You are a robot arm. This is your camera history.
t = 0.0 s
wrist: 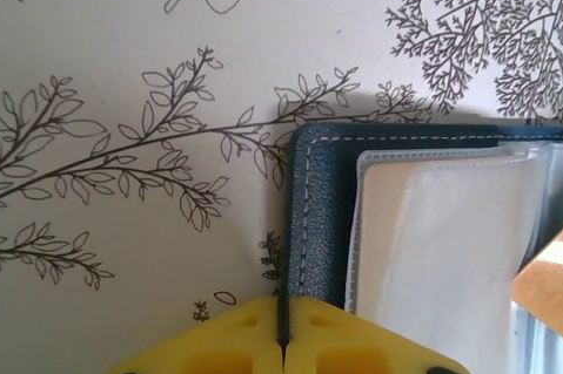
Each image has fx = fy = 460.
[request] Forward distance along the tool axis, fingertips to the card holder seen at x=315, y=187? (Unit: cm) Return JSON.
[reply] {"answer_cm": 1.4}
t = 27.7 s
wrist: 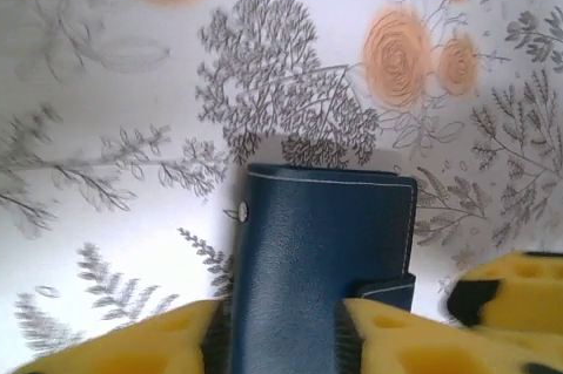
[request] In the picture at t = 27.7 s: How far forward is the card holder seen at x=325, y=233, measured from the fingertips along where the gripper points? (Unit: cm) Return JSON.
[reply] {"answer_cm": 5.9}
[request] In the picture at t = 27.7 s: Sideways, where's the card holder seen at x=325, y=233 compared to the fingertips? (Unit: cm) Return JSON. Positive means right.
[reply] {"right_cm": 1.5}
